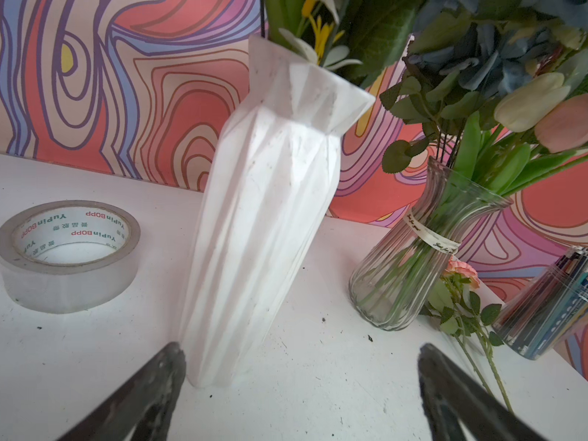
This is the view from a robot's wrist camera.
I'd like the distance from the camera to pixel 359,185. Reply in plain English.

Maybe 0.597 m.

I'd like the distance from the camera to the tall white faceted vase at 266,229. Reply in plain English.

Maybe 0.135 m.

I'd like the distance from the camera to pixel 562,159. Reply in plain English.

Maybe 0.232 m.

I'd like the distance from the camera to the small pink bloom at 463,271. Reply in plain English.

Maybe 0.471 m.

I'd like the distance from the camera to pixel 420,236. Reply in plain English.

Maybe 0.295 m.

I'd like the distance from the camera to pixel 249,425. Reply in plain English.

Maybe 0.205 m.

Work out whether pixel 328,266 or pixel 351,76 is the more distant one. Reply in plain English.

The more distant is pixel 328,266.

Give me the depth of pixel 528,257. Reply in plain English.

Looks like 0.612 m.

